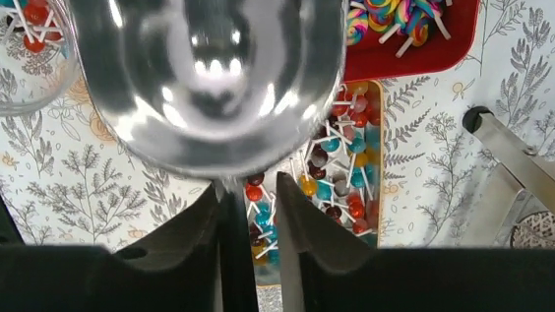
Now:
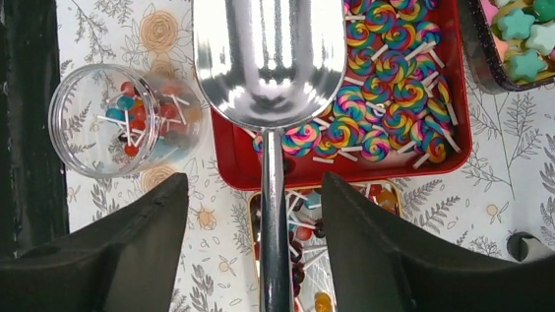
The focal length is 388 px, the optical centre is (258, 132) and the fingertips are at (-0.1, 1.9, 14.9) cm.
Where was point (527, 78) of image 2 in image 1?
out of view
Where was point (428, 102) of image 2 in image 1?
out of view
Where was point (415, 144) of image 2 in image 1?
[400, 26]
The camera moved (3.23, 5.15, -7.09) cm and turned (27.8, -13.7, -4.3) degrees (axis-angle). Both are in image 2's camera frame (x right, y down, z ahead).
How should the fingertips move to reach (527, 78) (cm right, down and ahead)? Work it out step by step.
Same point in image 1: out of view, so can't triangulate
Estimated depth ≈ 28.0 cm
Right of the camera ≈ 19.8 cm
Down from the camera ≈ -4.0 cm
From the fingertips = (right, down, depth) - fingertips = (19.8, -4.0, 28.0) - (-0.1, 1.9, 14.9) = (19.9, -5.9, 13.1) cm
Between the fingers? no
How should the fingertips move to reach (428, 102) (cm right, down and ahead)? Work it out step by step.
Same point in image 1: out of view, so can't triangulate
Estimated depth ≈ 29.7 cm
Right of the camera = (x - centre x) * depth / focal length = (428 - 258) * 29.7 / 388 = 13.0 cm
Down from the camera = (y - centre y) * depth / focal length = (102 - 132) * 29.7 / 388 = -2.3 cm
From the fingertips = (right, down, depth) - fingertips = (13.0, -2.3, 29.7) - (-0.1, 1.9, 14.9) = (13.1, -4.2, 14.8) cm
Between the fingers? no
